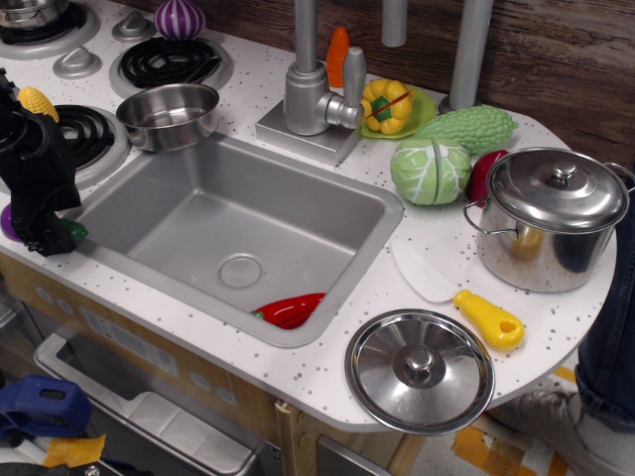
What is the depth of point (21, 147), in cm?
41.5
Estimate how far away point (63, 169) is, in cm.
43.8
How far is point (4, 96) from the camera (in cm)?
40.6
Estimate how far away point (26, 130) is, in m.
0.420
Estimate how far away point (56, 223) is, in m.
0.453
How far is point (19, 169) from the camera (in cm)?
42.9
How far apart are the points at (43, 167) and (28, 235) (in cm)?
5.1
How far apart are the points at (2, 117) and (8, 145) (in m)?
0.019
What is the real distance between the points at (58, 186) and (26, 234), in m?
0.041
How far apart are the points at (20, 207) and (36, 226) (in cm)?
1.8
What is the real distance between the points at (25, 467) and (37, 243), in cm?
21.5
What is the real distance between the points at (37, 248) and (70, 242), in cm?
3.5
